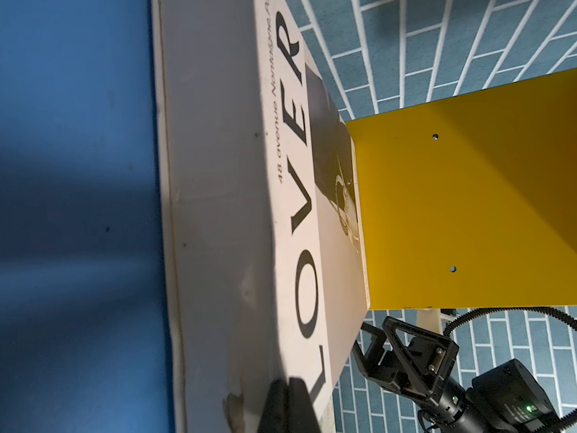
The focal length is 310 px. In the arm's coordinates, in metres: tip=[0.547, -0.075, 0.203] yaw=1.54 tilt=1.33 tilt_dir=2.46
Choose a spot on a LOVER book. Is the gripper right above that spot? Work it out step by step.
LOVER book: at (219, 179)
Spot straight below the gripper: (214, 391)
Gap right in the picture ≈ -0.024 m
Gap up in the picture ≈ 0.059 m
Picture right, in the arm's axes = (cos(yaw), sin(yaw)) = (cos(1.54), sin(1.54)) = (0.031, 1.000)
Picture up, in the arm's axes = (-sin(yaw), cos(yaw)) = (-1.000, 0.031)
Move = gap right · picture right + gap up · picture up = -0.024 · (0.031, 1.000) + 0.059 · (-1.000, 0.031) = (-0.060, -0.022) m
New position = tip + move = (0.547, -0.075) + (-0.060, -0.022) = (0.487, -0.097) m
Distance to move = √((-0.060)² + (-0.022)²) = 0.064 m
Lined up (within 0.02 m)? 0.064 ≥ 0.02, so no
